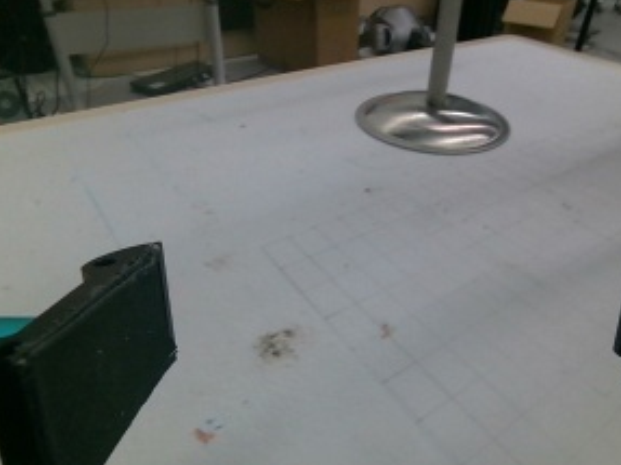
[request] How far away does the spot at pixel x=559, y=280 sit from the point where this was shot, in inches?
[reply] Approximately 10.5 inches.
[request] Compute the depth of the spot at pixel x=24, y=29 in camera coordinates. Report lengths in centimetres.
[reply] Looks like 224.8 centimetres.
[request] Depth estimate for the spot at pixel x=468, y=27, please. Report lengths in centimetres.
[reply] Roughly 275.9 centimetres from the viewpoint.
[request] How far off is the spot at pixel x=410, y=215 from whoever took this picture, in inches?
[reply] Maybe 12.7 inches.
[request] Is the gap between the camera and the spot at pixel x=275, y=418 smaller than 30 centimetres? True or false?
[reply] true
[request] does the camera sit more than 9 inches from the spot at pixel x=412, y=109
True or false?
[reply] true
